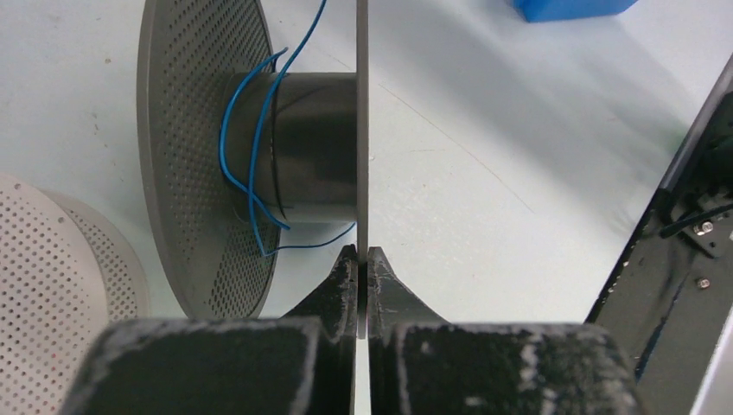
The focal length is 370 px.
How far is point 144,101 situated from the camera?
0.371ft

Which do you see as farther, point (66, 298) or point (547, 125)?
point (547, 125)

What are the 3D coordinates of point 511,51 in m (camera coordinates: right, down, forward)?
(0.145, -0.160, 0.378)

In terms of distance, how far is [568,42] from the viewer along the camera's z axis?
396mm

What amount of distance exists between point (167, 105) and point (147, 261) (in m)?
0.193

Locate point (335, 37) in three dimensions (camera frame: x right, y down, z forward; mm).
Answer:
(-31, -156, 339)

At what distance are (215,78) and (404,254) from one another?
209mm

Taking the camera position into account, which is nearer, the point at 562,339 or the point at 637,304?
the point at 562,339

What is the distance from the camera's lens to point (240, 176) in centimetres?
16.6

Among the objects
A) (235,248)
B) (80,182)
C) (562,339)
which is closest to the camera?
(562,339)

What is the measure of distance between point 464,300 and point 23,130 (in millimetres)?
366

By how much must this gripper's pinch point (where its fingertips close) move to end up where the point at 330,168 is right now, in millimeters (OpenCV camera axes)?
(-16, -37, 21)

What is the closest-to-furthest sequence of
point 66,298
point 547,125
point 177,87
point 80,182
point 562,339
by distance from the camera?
point 562,339
point 177,87
point 66,298
point 80,182
point 547,125

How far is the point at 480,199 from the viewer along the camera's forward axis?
0.339m

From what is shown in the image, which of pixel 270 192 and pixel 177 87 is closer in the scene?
pixel 177 87

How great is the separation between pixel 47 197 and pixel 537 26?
44.5 centimetres

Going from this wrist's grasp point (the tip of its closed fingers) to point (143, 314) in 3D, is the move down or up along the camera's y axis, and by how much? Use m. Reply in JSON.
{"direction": "down", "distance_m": 0.057}

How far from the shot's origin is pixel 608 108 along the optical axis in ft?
1.281

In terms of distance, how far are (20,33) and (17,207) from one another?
0.566 feet

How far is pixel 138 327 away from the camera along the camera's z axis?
3.4 cm

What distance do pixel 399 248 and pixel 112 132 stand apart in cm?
24.4

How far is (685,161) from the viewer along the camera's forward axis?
0.395 meters

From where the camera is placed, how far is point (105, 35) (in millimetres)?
298

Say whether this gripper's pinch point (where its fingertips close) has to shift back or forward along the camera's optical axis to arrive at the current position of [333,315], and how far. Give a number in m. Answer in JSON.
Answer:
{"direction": "back", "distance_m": 0.069}

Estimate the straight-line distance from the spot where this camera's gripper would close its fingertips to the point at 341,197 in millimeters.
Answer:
39

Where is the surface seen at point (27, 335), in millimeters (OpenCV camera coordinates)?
(-180, 67, 194)

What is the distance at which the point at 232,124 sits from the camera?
162 mm
